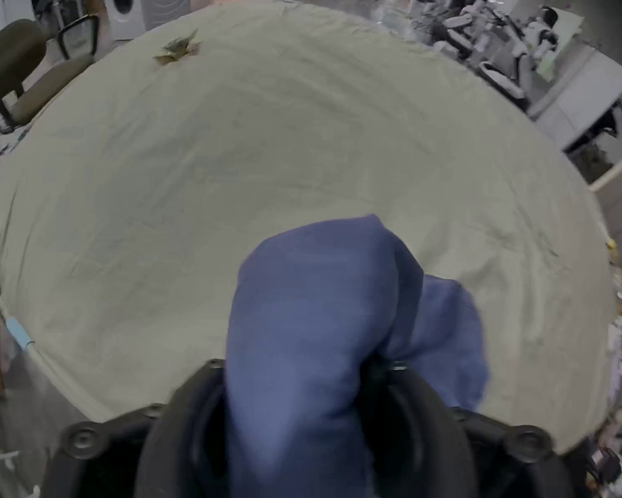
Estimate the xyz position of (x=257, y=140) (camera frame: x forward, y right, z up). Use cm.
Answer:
(21.1, -5.2, 10.6)

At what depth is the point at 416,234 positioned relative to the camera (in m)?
0.204

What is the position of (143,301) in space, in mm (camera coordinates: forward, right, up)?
(139, -120, -38)

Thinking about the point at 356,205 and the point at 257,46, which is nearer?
the point at 356,205

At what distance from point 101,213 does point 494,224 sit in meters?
0.427

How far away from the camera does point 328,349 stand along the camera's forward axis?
73mm

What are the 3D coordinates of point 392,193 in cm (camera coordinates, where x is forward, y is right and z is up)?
(21.6, 7.9, 5.4)

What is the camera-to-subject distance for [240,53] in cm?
28.2

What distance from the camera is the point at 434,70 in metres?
0.421

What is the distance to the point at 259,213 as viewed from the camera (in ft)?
0.595

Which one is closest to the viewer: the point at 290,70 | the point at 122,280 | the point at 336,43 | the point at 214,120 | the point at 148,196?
the point at 122,280

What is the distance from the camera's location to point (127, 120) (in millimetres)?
197

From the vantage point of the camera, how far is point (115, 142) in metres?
0.183

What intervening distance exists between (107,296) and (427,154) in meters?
0.359

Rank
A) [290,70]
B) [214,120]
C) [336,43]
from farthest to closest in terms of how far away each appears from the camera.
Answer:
[336,43] → [290,70] → [214,120]

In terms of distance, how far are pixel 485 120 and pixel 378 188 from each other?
1.370 ft

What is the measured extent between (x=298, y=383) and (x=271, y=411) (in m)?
0.013

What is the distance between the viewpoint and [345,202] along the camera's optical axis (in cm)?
20.1

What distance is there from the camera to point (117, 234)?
15.1 cm

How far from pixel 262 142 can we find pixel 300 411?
218 millimetres

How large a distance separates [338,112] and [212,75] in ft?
0.606

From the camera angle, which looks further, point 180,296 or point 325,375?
point 180,296
